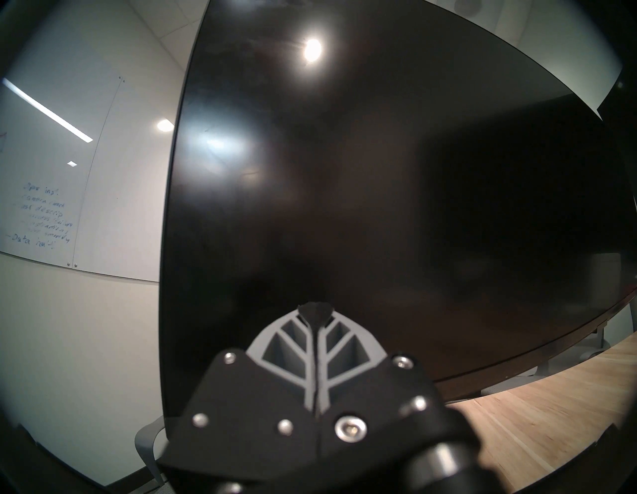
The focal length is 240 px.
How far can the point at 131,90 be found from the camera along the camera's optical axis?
1.328 m

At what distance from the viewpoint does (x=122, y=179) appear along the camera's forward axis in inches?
49.78

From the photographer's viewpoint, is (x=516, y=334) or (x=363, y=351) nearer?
(x=363, y=351)

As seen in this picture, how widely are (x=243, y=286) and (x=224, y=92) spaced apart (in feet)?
0.410

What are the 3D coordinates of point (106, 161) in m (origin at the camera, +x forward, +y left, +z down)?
(1.155, 1.176, -0.470)

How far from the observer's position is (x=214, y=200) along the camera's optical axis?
0.135 m

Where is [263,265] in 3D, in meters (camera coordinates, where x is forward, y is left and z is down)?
(0.137, 0.031, 0.012)

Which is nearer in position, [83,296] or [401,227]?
[401,227]

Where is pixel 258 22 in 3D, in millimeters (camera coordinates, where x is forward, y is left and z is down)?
(163, 47, -177)

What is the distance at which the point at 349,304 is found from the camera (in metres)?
0.143

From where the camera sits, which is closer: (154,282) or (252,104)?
(252,104)

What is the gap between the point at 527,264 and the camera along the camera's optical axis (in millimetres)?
184

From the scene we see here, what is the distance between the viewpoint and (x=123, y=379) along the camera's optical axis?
1047 mm

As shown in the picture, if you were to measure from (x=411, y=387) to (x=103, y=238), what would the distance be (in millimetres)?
1559

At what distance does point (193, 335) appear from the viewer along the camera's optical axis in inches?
4.80

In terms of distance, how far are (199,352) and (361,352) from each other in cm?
8.9

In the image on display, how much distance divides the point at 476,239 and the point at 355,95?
14.2 cm

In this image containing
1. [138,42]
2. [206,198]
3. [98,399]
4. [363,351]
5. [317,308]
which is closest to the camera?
[363,351]

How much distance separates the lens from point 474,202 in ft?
0.598

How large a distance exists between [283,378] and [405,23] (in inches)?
12.10

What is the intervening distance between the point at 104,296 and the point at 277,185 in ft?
4.690

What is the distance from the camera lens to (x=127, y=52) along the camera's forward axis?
1.252 m

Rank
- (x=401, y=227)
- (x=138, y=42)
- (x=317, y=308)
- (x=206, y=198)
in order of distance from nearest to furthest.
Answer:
(x=317, y=308) → (x=206, y=198) → (x=401, y=227) → (x=138, y=42)
